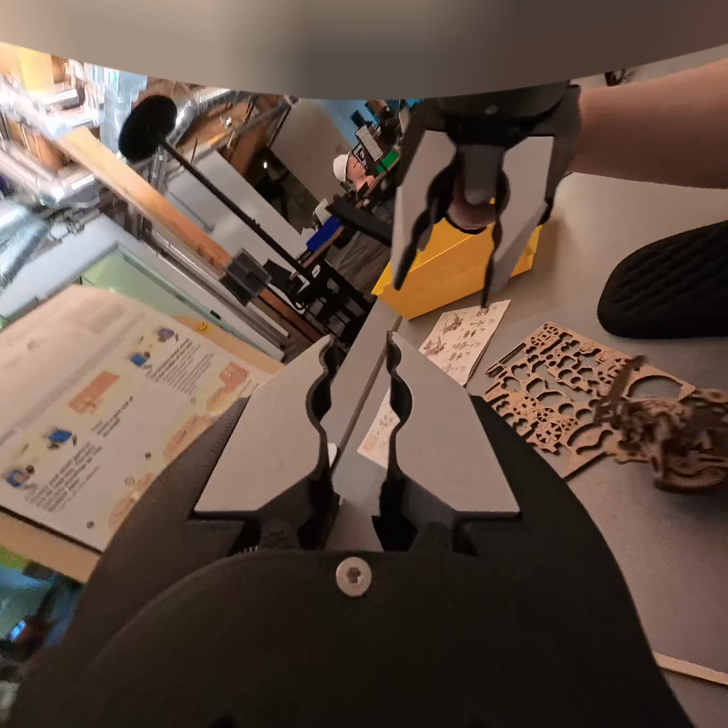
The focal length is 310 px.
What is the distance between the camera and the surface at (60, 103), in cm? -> about 227.5 cm
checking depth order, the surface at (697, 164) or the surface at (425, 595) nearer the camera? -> the surface at (425, 595)
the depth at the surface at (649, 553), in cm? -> about 19.4 cm
